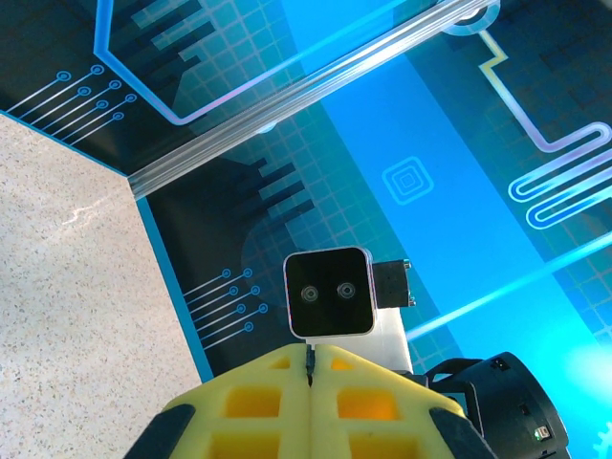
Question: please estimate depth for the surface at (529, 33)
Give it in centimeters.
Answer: 68.7 cm.

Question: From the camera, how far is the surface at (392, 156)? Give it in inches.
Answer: 27.7 in.

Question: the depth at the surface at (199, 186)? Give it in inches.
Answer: 30.5 in.

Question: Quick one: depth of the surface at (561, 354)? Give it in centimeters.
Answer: 58.1 cm.

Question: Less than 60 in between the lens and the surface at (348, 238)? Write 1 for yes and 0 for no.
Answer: 1

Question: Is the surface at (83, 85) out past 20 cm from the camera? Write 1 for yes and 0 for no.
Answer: 1

